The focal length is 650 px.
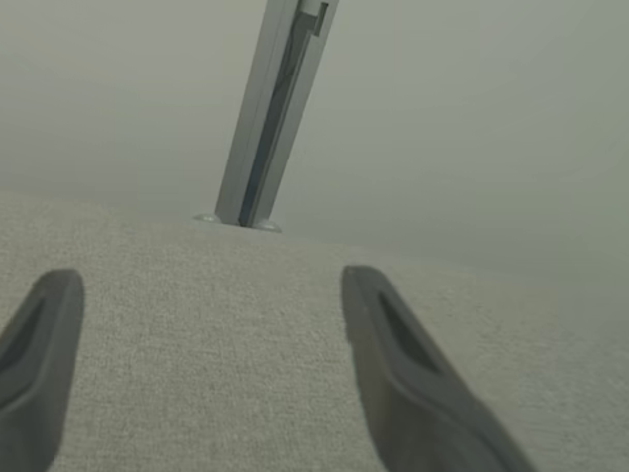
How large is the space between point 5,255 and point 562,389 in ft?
1.043

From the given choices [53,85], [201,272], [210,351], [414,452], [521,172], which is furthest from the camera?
[521,172]

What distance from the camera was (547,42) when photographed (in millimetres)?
749

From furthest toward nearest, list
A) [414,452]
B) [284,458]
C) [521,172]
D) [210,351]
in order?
[521,172] > [210,351] > [284,458] > [414,452]

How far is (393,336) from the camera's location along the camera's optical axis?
3.57 inches

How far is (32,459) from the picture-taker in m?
0.074

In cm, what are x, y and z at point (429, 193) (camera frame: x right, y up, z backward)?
(14.0, 5.3, -81.9)

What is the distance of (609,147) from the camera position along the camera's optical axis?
0.824m

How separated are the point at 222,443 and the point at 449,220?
0.627 metres

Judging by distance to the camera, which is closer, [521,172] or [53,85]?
[53,85]

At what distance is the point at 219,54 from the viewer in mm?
680

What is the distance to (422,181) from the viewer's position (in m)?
0.811

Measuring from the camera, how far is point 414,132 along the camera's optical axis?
77.7cm

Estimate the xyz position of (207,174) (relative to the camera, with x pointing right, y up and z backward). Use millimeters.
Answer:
(-123, 72, -744)

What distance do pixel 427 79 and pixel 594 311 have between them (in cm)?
34.5

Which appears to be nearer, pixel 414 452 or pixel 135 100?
pixel 414 452

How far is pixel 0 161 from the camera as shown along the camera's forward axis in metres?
0.682

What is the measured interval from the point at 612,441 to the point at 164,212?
0.539 metres

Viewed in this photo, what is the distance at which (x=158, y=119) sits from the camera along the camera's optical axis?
0.700m

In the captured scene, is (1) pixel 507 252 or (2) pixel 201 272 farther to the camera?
(1) pixel 507 252

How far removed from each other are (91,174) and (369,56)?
0.339m

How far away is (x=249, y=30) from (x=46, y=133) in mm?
248

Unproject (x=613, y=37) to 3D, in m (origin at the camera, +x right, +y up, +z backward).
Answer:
(0.329, 0.220, -0.757)
